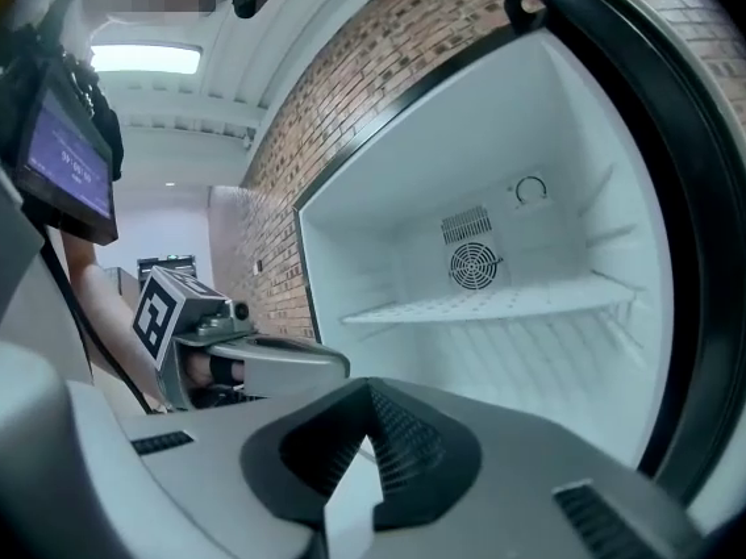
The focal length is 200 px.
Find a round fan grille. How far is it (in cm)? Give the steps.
Position in the image: (474, 263)
Opposite edges: (456, 249), (490, 283)
Size in the image = sqrt((490 - 456)^2 + (283 - 249)^2) = 48 px
Physical size ≈ 8.1 cm
Depth = focal length * physical size / size in the image = 200 * 8.1 / 48 = 33.8 cm
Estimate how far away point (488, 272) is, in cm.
29.9
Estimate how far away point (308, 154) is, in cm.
88.8
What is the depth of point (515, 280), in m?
0.27
